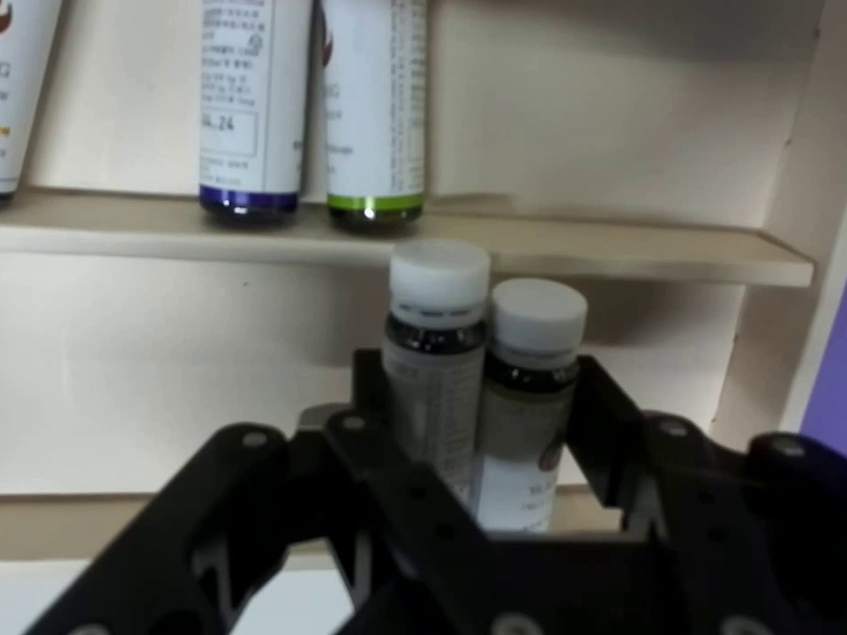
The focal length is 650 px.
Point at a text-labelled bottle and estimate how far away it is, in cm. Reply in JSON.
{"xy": [537, 305], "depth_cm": 14.8}
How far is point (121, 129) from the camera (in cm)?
15.9
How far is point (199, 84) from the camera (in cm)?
15.7
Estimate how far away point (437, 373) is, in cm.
14.5
